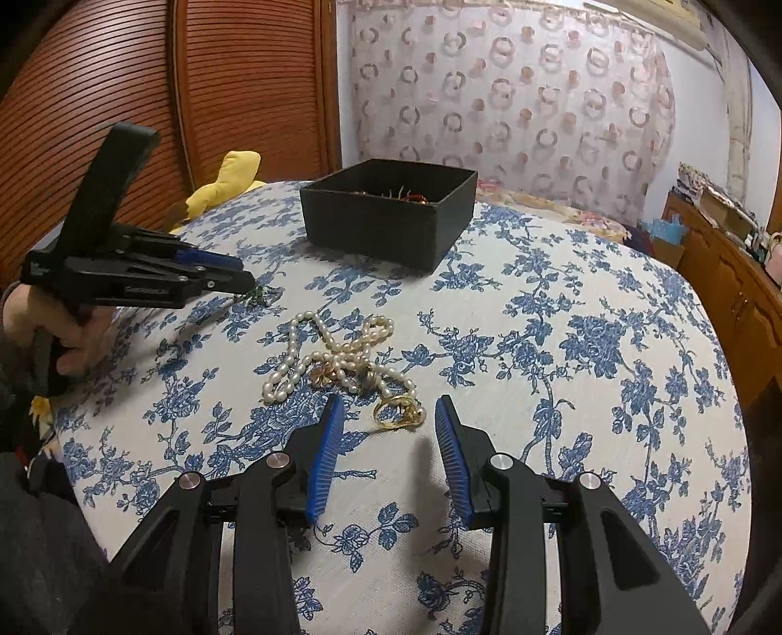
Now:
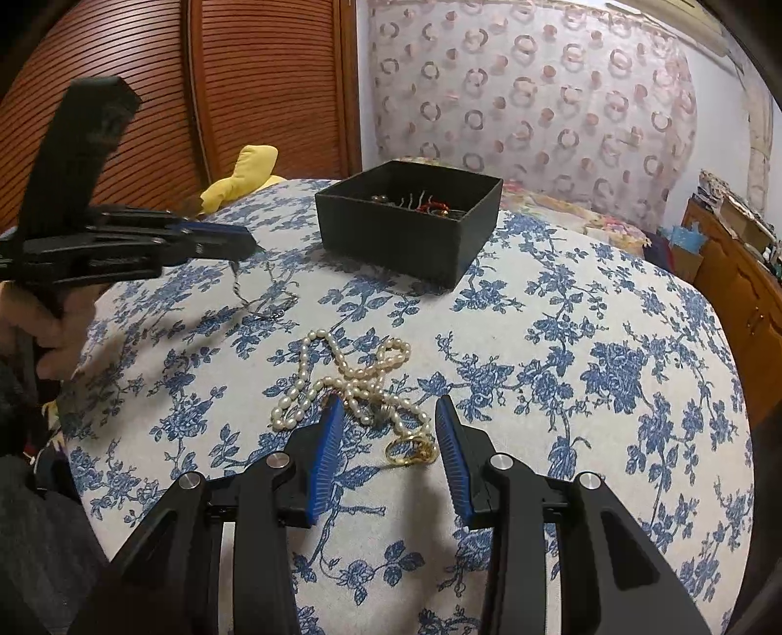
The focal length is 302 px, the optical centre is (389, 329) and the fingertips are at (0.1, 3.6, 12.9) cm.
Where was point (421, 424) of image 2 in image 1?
[407, 391]
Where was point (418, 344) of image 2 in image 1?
[401, 320]
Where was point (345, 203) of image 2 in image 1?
[328, 197]
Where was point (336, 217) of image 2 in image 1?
[320, 213]
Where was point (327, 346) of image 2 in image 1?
[314, 326]
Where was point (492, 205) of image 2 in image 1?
[469, 196]
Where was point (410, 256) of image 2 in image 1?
[390, 245]
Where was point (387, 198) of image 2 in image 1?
[367, 193]
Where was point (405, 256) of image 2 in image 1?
[386, 245]
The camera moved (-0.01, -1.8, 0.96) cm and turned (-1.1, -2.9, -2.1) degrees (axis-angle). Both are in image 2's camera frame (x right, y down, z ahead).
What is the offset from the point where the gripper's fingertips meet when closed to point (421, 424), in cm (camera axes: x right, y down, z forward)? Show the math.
Match in image 1: (407, 391)
Lens distortion: too large to triangulate
Estimated depth ~ 14.6 cm
Right of the camera ~ 1.6 cm
Down from the camera ~ 4.8 cm
Offset = (right, down, depth) - fingertips = (1.6, 4.8, 14.6) - (0.1, 3.6, 12.9) = (1.5, 1.2, 1.7) cm
Would closing now pinch that exact spot? maybe
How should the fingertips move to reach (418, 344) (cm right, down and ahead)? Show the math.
Match in image 1: (401, 320)
Lens distortion: small
Without the rotation = (401, 320) rotated by (1.1, 2.9, 2.1) degrees = (417, 315)
Disparity in y = 315 - 344 = -29 px
Pixels from centre = 315 - 329 = -14 px
Depth = (focal length * move down - pixels from centre * move ahead) / disparity = (302 * (-1.8) - (-14) * 0.96) / (-29) = (-543.6 - (-13.44)) / (-29) = -530.16 / (-29) = 18.3 cm
Right of the camera = (x - centre x) * depth / focal length = (418 - 389) * 18.3 / 302 = 1.8 cm
Down from the camera = (y - centre y) * depth / focal length = (344 - 329) * 18.3 / 302 = 0.9 cm
Offset = (right, down, depth) - fingertips = (1.8, 0.9, 18.3) - (0.1, 3.6, 12.9) = (1.7, -2.7, 5.4) cm
Would closing now pinch that exact spot? no
